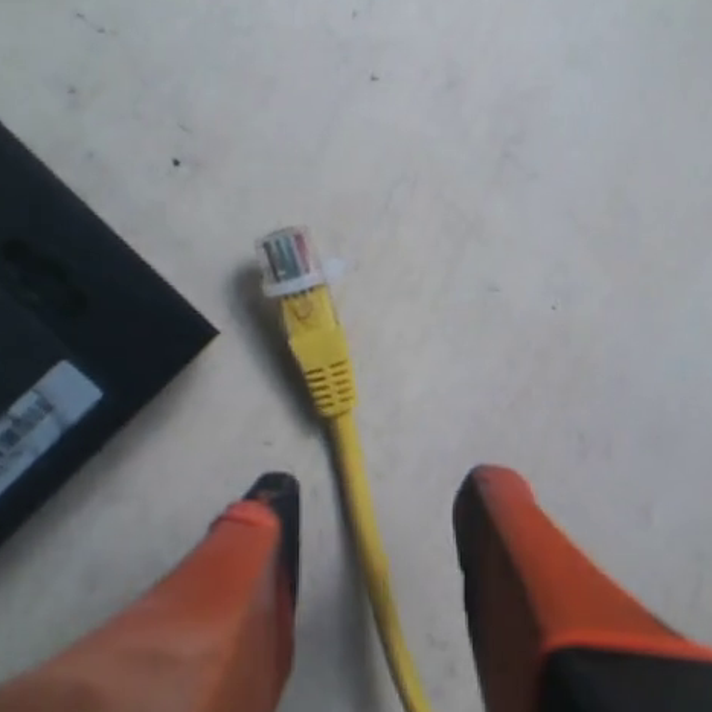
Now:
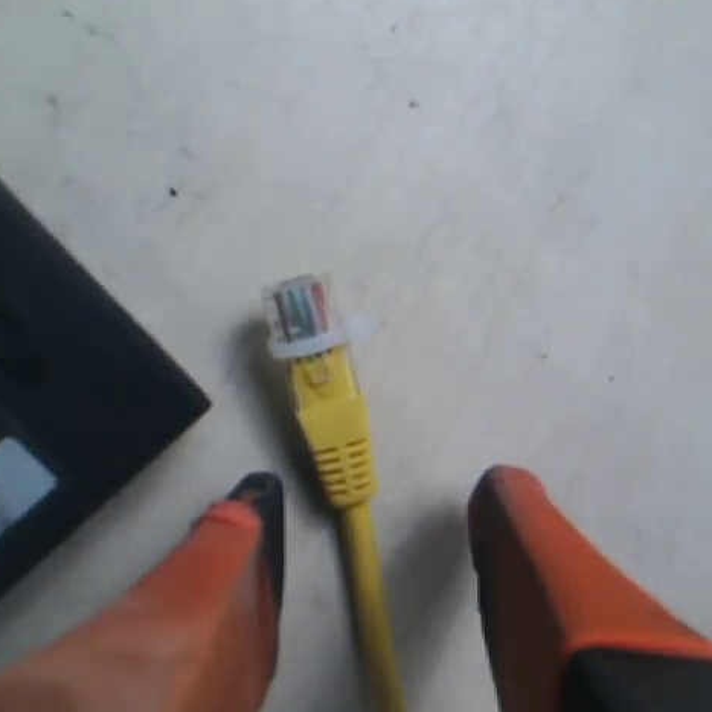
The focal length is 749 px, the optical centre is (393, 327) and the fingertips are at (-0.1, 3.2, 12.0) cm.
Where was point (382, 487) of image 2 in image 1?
[362, 401]
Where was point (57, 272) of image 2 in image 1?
[90, 230]
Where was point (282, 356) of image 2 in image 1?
[273, 294]
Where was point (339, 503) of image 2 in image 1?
[327, 414]
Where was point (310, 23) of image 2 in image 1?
[283, 15]
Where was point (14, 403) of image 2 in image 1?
[65, 333]
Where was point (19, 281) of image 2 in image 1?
[61, 238]
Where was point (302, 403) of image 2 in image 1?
[292, 332]
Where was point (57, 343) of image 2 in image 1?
[95, 286]
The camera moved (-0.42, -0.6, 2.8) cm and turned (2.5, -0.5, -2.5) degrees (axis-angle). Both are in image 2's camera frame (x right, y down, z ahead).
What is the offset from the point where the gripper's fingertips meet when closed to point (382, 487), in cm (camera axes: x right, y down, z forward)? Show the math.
Match in image 1: (362, 401)
Lens distortion: small
Corrected for the turn = (362, 401) rotated by (-2.5, 0.5, 2.5) degrees = (364, 433)
Shift in y = 433 − 487 = -54 px
Pixels from centre = 433 − 327 = 106 px
Depth = (focal length × move down − pixels from centre × move ahead) ÷ shift = (749 × (-0.6) − 106 × 2.8) ÷ (-54) = (-449.4 − 296.8) ÷ (-54) = -746.2 ÷ (-54) = 13.8 cm
Right of the camera = (x − centre x) × depth ÷ focal length = (382 − 393) × 13.8 ÷ 749 = -0.2 cm
Down from the camera = (y − centre y) × depth ÷ focal length = (487 − 327) × 13.8 ÷ 749 = 2.9 cm
Offset = (right, down, depth) − fingertips = (-0.2, 2.9, 13.8) − (-0.1, 3.2, 12.0) = (-0.1, -0.3, 1.8) cm
Is that point where the fingertips would close? no
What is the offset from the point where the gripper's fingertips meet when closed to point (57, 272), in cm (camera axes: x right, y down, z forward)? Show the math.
Match in image 1: (90, 230)
Lens distortion: small
Corrected for the turn = (90, 230) rotated by (-2.5, 0.5, 2.5) degrees = (103, 250)
Shift in x = 103 − 57 = 46 px
Pixels from centre = 103 − 393 = -290 px
Depth = (focal length × move right − pixels from centre × move ahead) ÷ shift = (749 × (-0.42) − (-290) × 2.8) ÷ 46 = (-314.58 − (-812)) ÷ 46 = 497.42 ÷ 46 = 10.8 cm
Right of the camera = (x − centre x) × depth ÷ focal length = (57 − 393) × 10.8 ÷ 749 = -4.8 cm
Down from the camera = (y − centre y) × depth ÷ focal length = (272 − 327) × 10.8 ÷ 749 = -0.8 cm
Offset = (right, down, depth) − fingertips = (-4.8, -0.8, 10.8) − (-0.1, 3.2, 12.0) = (-4.7, -4.0, -1.2) cm
Is that point where the fingertips would close? no
